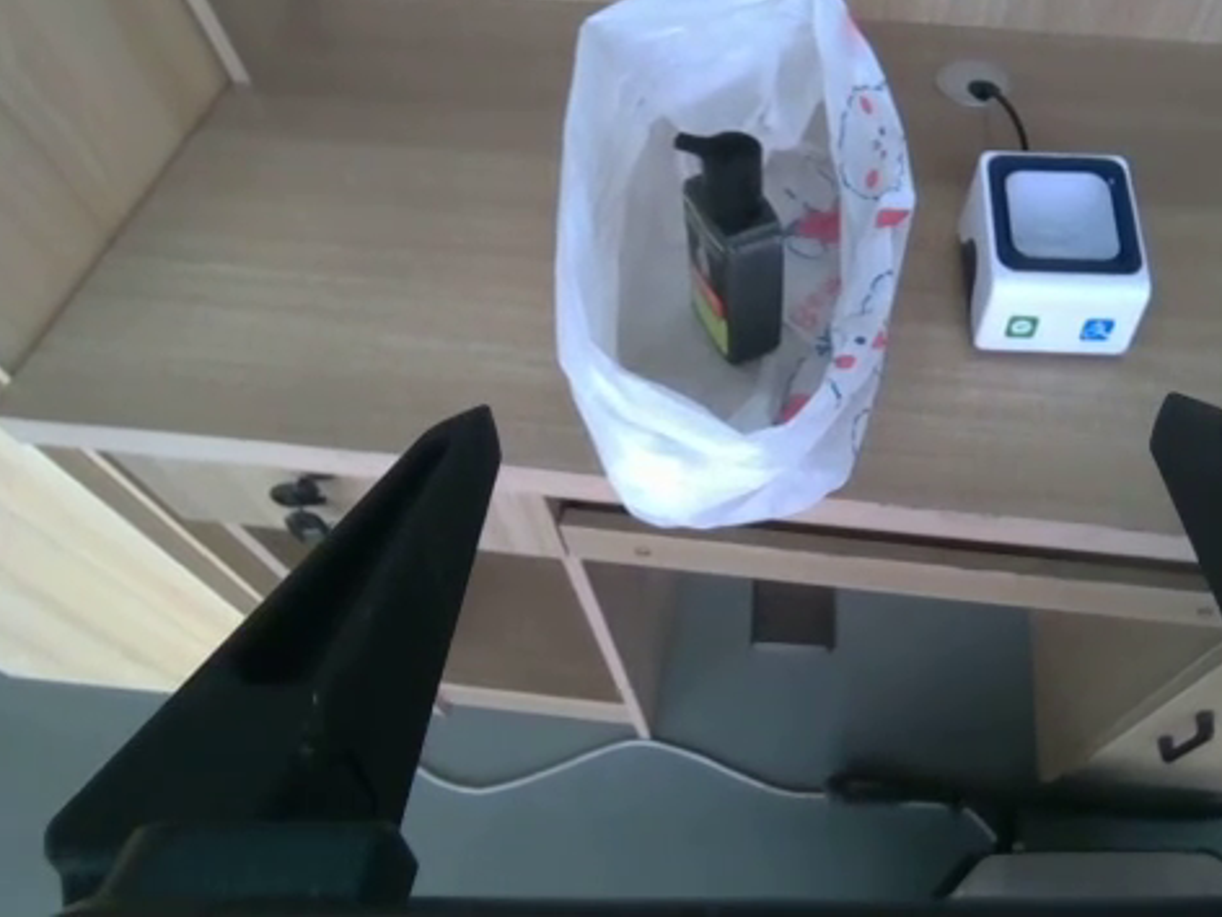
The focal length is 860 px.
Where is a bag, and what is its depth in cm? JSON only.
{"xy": [728, 439], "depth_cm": 39.9}
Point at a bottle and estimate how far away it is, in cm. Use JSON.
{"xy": [733, 234], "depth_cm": 45.0}
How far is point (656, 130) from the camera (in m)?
0.59
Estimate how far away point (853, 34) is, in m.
0.51
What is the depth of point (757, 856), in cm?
104.6
